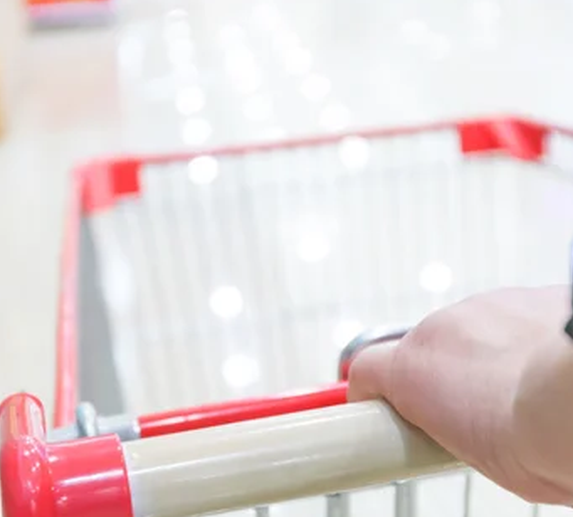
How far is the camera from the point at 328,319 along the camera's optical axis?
6.62 feet

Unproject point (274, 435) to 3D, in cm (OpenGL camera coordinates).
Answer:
(-1, -10, -61)

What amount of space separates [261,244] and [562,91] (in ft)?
8.45

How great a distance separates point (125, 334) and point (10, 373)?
0.90 metres

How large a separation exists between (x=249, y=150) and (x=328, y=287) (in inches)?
49.7

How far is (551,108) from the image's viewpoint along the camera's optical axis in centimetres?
480

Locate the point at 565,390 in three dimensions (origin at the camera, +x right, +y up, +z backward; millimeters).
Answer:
(125, -59, -490)

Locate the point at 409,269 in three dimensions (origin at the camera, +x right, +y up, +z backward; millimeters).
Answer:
(261, -24, -2344)

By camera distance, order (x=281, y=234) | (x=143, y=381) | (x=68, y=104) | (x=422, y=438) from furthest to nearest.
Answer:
(x=68, y=104) > (x=281, y=234) > (x=143, y=381) > (x=422, y=438)

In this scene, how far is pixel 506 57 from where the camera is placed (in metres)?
5.71

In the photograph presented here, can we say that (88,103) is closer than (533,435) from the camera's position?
No

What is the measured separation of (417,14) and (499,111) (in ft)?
7.57

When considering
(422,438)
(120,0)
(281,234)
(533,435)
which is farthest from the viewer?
(120,0)

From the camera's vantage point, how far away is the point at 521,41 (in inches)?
237

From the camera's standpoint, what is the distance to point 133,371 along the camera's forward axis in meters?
1.86

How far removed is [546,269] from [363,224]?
3.34 feet

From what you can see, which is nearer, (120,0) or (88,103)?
(88,103)

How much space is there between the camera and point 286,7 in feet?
24.2

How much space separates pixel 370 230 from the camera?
2.74 meters

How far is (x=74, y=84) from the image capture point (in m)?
5.60

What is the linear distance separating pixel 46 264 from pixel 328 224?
0.90 meters

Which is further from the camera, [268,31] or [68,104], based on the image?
[268,31]

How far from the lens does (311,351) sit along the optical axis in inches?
79.8
